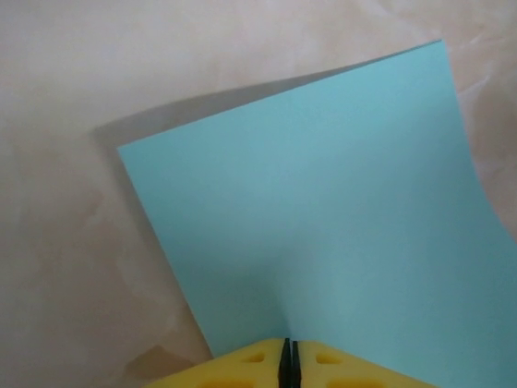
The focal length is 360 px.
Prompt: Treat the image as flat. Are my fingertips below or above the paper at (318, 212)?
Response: Below

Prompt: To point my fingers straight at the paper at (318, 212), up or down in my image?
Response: Up

